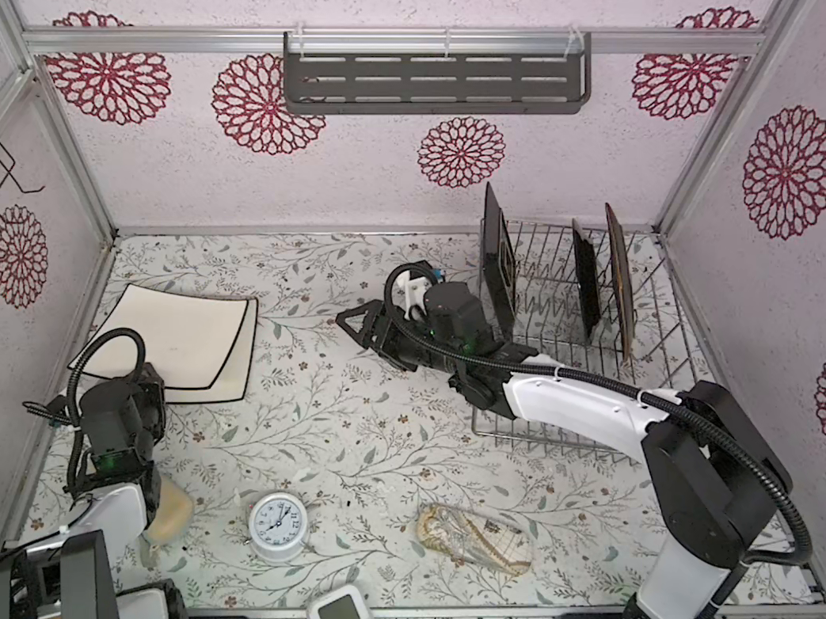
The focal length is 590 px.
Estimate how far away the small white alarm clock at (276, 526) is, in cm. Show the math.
Opposite edges: (254, 504), (299, 549)
Physical size ≈ 8.8 cm
Size in pixels = √((299 − 254)² + (549 − 504)²) = 64 px
Depth = focal length × physical size / size in pixels = 590 × 8.8 / 64 = 81.1 cm
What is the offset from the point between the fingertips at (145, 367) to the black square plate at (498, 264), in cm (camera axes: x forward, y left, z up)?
2.8, -54.2, 15.7
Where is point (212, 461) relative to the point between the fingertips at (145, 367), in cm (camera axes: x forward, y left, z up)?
3.2, -9.4, -15.1
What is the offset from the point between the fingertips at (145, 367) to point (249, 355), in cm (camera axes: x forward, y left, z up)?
13.5, -13.3, 0.2
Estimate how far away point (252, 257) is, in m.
1.194
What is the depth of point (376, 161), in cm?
115.5
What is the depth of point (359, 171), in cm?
117.4
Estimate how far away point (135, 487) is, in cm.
63.7
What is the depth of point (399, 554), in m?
0.837
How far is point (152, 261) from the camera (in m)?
1.187
